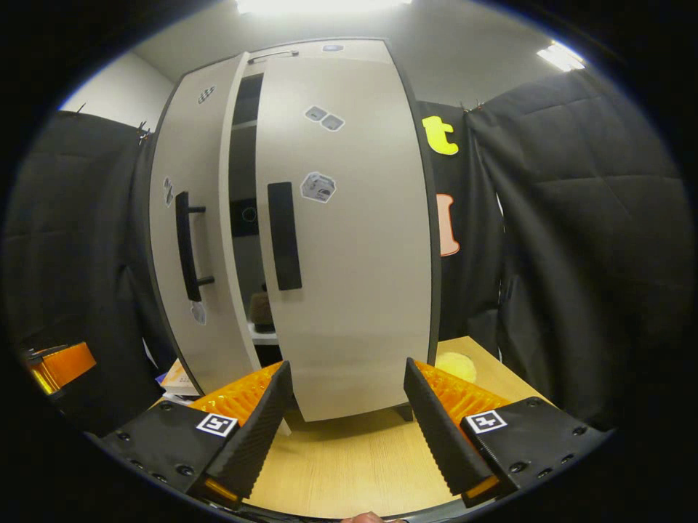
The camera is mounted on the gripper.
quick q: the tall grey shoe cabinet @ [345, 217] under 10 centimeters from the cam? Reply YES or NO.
NO

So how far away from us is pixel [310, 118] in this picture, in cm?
About 26.8 centimeters

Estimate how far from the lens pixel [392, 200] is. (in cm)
About 31.0 centimeters

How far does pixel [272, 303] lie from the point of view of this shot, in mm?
About 283 millimeters

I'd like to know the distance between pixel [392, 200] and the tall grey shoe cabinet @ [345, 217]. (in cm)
About 7.3 centimeters

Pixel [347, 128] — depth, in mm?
About 283 millimeters

